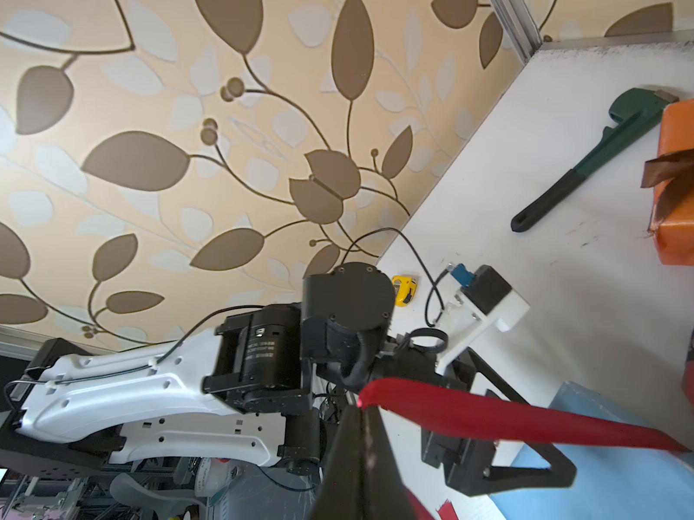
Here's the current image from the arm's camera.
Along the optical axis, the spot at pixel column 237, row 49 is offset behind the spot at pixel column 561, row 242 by 117 millimetres.
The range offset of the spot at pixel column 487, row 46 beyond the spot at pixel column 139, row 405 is 330 millimetres.
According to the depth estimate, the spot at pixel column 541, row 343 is 354 millimetres from the camera.
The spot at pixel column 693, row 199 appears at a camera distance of 236 millimetres.
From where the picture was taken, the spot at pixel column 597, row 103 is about 416 millimetres away.
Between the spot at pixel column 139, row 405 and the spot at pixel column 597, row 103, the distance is 671 millimetres.
